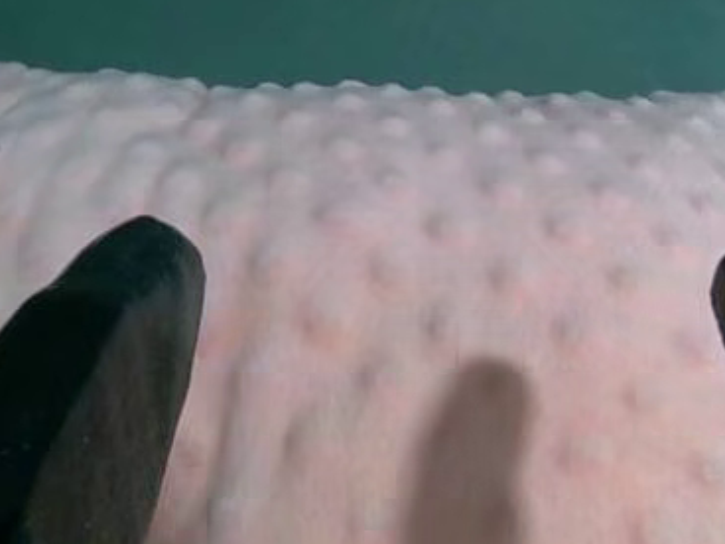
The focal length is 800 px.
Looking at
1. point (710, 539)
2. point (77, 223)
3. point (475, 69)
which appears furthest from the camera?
point (475, 69)

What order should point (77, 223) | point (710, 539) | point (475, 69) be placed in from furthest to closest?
point (475, 69) > point (77, 223) > point (710, 539)

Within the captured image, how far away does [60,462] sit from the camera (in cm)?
6.6

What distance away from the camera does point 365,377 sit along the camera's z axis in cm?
15.5

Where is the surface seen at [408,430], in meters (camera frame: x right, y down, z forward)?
(0.009, 0.029, 0.150)

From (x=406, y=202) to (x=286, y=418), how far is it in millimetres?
57

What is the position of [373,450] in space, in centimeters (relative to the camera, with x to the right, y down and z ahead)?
(0.2, 3.2, 14.8)

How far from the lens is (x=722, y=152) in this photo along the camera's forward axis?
202 mm

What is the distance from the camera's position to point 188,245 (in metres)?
0.11

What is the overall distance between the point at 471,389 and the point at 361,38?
262mm

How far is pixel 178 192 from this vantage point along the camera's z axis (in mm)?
182

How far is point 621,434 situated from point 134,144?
126 mm

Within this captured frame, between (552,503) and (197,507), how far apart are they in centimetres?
6.2

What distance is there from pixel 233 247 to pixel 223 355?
0.99 inches

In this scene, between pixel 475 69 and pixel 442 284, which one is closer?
pixel 442 284

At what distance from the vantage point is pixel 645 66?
0.37 meters

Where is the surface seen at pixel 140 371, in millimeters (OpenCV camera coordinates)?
(-22, 10, 83)

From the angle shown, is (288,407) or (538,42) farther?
(538,42)

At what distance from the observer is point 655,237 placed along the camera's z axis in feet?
0.58

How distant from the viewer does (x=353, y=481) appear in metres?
0.15

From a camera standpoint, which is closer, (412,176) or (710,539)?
(710,539)

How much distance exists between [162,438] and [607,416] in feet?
0.29

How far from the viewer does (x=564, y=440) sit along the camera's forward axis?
0.15 m
